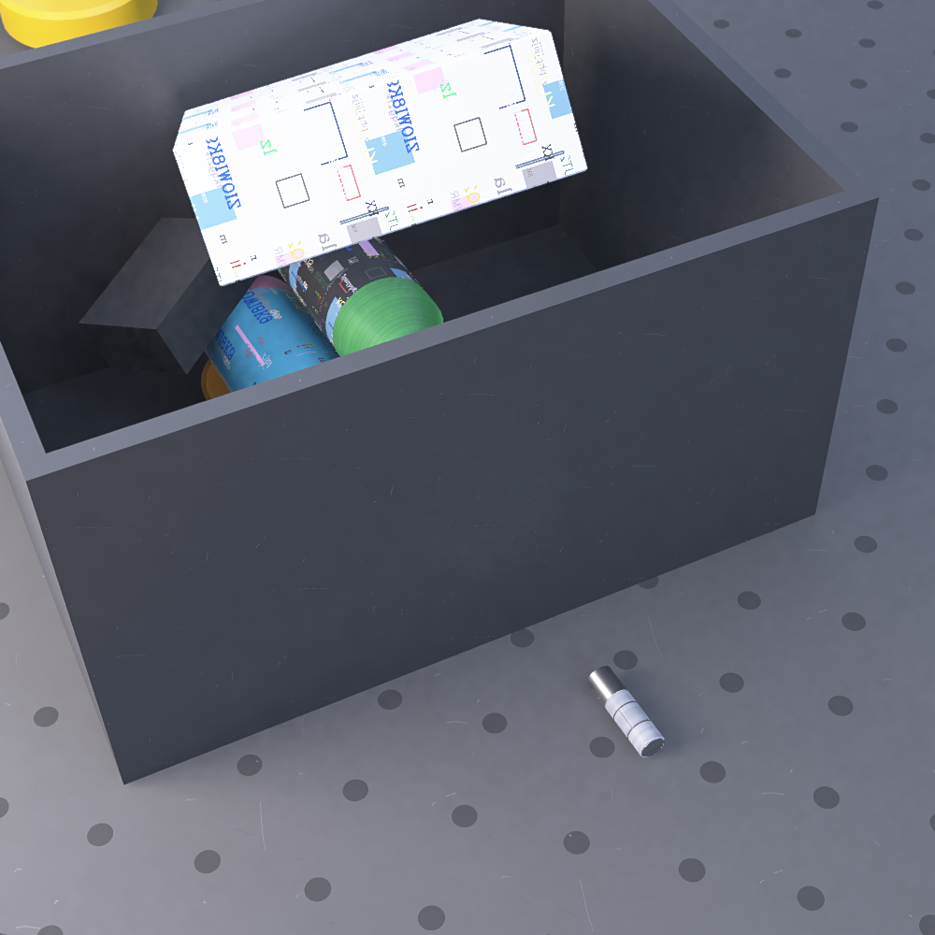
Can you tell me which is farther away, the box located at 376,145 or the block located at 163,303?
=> The block lies farther out.
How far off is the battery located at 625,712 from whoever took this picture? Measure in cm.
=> I'd say 80.9 centimetres.
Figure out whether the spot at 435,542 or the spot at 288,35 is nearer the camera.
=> The spot at 435,542 is in front.
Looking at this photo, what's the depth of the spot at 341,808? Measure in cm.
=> The camera is 79.1 centimetres from the spot at 341,808.
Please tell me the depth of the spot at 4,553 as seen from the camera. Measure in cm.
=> About 90.6 centimetres from the camera.
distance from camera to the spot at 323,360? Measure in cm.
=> The camera is 85.3 centimetres from the spot at 323,360.
